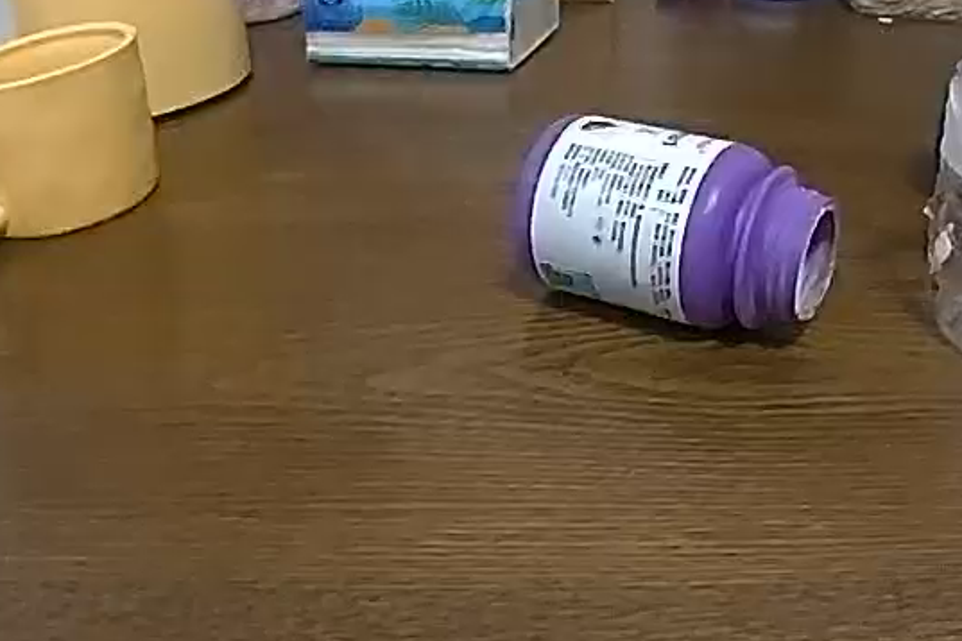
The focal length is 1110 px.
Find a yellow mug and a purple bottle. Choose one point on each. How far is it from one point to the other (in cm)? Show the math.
Yellow mug: at (47, 113), depth: about 41.5 cm
Purple bottle: at (654, 219), depth: about 33.8 cm
Gap in the image plane: about 26.8 cm
Depth gap = 41.5 - 33.8 = 7.7 cm
Straight-line distance = sqrt(gap in the image plane^2 + depth gap^2) = sqrt(26.8^2 + 7.7^2) = 27.9 cm
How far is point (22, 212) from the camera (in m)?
0.435
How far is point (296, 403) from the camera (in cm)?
34.0
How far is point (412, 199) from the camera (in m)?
0.465
